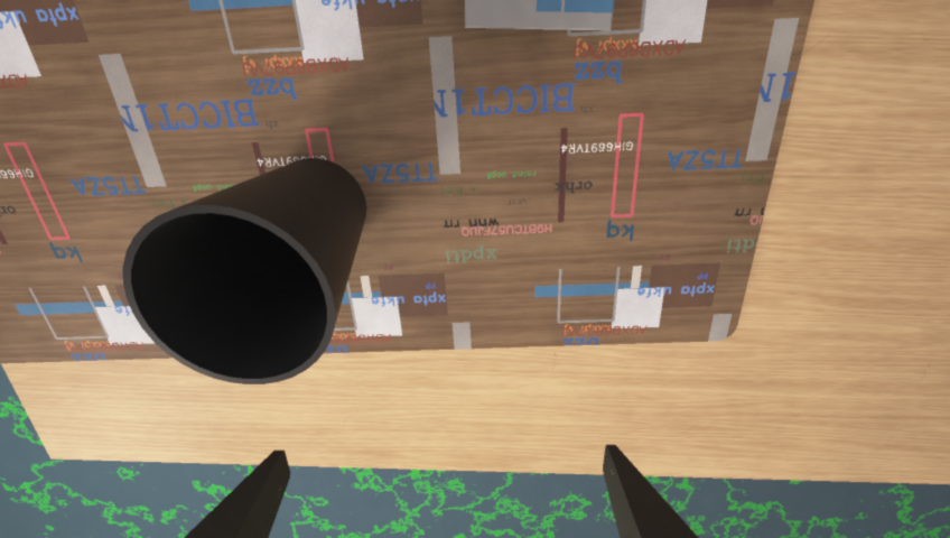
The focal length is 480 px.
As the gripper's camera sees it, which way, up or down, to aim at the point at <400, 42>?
up
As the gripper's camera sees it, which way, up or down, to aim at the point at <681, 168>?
up
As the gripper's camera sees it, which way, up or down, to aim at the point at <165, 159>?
up
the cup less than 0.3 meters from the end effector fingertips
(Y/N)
Y
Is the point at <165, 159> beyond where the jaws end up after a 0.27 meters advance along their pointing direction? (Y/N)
N
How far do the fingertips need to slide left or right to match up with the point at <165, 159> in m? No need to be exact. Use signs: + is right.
-0.17
